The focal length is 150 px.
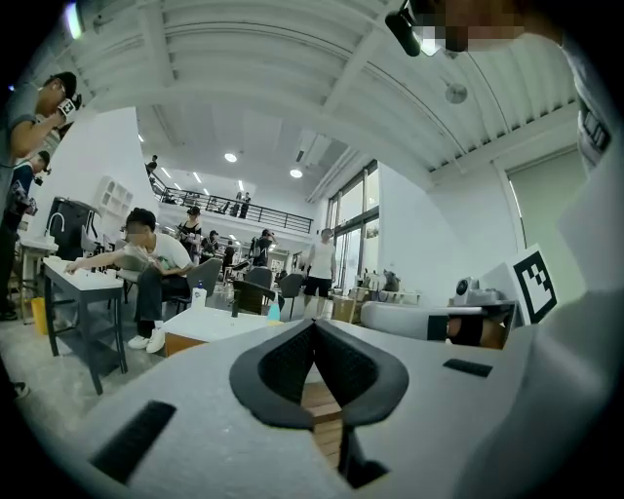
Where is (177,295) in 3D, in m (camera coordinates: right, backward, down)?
(-1.079, -0.915, 0.392)

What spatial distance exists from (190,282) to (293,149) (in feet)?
18.20

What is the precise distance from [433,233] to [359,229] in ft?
7.77

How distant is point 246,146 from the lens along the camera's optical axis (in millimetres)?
4740

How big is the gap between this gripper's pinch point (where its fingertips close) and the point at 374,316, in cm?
4.5

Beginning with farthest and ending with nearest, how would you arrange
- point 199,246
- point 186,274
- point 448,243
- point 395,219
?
point 395,219, point 199,246, point 448,243, point 186,274

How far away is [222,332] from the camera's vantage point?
0.61 metres

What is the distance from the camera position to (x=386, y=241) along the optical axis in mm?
2717

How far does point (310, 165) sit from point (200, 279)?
5.63 metres

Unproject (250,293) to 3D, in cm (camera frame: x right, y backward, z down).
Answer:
(-50.9, -113.7, 38.6)

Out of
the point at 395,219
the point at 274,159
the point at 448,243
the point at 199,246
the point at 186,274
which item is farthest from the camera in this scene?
the point at 274,159

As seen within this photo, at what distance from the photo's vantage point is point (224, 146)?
4.66m

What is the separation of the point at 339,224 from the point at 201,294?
4.85m

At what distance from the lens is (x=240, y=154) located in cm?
525.0

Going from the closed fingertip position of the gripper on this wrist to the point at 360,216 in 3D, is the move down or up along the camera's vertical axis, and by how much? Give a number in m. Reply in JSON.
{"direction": "up", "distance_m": 0.940}

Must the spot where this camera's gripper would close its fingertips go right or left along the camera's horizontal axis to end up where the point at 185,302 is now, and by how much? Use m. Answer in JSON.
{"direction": "left", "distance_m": 1.046}

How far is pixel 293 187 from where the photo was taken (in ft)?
21.41

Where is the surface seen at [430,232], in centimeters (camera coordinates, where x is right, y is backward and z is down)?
(180.7, -188.0, -22.8)

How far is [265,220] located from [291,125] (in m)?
3.83

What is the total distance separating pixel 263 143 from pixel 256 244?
4288 millimetres

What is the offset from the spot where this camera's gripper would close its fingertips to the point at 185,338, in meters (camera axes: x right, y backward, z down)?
(-0.564, -0.359, 0.351)

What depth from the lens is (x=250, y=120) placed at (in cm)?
365.4

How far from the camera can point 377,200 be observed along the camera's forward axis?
358.2cm

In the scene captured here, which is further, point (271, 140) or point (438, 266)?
point (271, 140)

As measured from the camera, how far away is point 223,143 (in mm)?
4483

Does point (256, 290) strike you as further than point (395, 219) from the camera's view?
No

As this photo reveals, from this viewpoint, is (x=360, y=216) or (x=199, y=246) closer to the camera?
(x=199, y=246)
